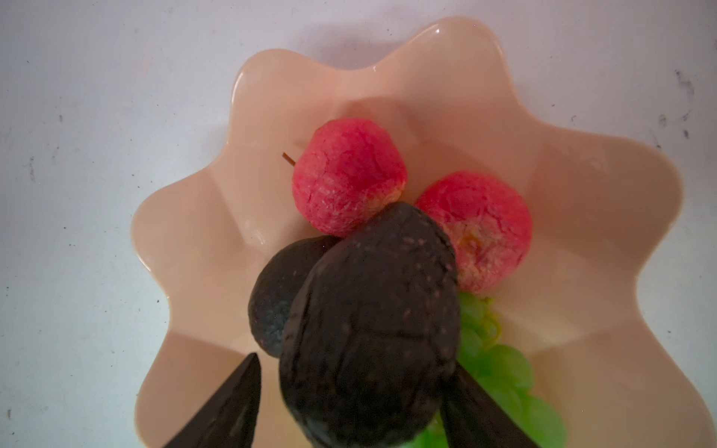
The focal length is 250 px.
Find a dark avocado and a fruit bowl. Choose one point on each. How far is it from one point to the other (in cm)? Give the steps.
Dark avocado: at (372, 332), depth ≈ 7.2 cm
Fruit bowl: at (601, 189), depth ≈ 10.9 cm
Difference across the image ≈ 11.2 cm
Depth difference = 10.9 - 7.2 = 3.7 cm
Straight-line distance = √(difference across the image² + depth difference²) = √(11.2² + 3.7²) = 11.8 cm
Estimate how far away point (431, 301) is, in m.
0.077
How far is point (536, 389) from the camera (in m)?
0.129
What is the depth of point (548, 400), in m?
0.124
